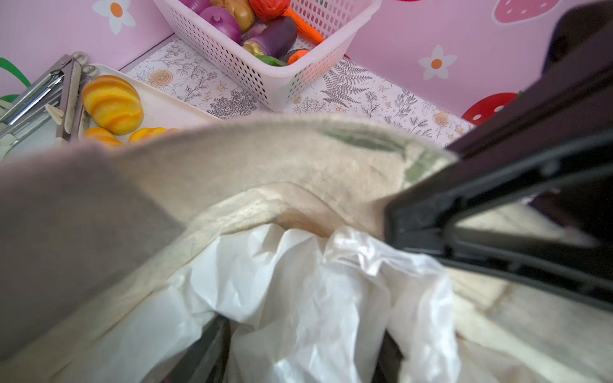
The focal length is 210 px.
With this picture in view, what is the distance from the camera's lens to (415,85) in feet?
1.494

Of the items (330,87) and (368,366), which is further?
(330,87)

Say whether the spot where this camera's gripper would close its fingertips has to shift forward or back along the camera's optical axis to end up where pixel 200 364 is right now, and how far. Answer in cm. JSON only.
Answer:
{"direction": "back", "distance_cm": 2.8}

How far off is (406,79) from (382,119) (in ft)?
0.494

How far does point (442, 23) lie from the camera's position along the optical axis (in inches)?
14.46

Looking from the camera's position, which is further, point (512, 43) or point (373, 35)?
point (373, 35)

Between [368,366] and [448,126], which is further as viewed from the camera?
[448,126]

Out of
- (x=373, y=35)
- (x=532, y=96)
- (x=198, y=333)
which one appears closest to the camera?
(x=532, y=96)

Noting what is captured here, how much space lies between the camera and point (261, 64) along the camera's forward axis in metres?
0.262

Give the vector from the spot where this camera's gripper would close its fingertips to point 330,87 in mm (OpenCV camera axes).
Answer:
(63, -252, 311)

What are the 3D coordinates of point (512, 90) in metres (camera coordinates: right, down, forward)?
(0.383, -0.183, 0.379)

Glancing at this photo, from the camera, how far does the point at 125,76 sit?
355mm

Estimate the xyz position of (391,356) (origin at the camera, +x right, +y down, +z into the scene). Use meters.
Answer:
(0.030, 0.046, 0.068)

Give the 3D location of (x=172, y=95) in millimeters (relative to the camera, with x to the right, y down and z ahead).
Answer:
(-213, -169, 366)

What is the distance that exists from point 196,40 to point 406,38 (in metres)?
0.384

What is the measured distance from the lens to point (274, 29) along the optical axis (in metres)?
0.361

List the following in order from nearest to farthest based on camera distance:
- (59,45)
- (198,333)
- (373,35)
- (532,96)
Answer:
(532,96), (198,333), (59,45), (373,35)

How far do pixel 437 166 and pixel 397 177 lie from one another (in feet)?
0.035

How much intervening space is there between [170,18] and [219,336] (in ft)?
1.572

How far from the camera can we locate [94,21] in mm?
343

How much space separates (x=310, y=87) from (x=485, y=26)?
0.288 m

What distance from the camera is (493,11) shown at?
326 mm

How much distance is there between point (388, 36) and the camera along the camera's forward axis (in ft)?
1.396

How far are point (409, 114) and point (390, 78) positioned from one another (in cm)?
12.9

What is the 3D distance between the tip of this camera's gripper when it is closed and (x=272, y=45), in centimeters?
38.1

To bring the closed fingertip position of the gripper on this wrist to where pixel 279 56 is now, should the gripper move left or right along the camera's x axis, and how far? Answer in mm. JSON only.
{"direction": "left", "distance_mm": 30}

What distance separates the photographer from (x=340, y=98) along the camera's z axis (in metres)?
0.397
